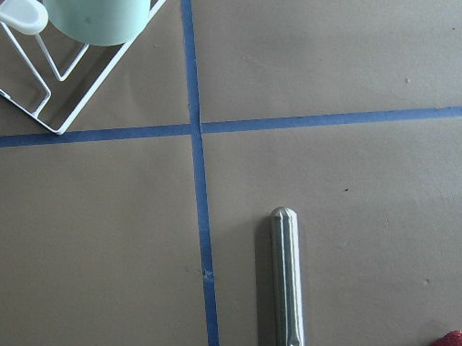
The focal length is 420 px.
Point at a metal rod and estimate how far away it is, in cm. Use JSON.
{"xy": [284, 218], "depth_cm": 37.1}
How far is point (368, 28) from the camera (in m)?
0.401
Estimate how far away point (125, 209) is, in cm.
37.8
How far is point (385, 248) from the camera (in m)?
0.393
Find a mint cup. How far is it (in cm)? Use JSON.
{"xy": [100, 8], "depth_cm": 26.6}
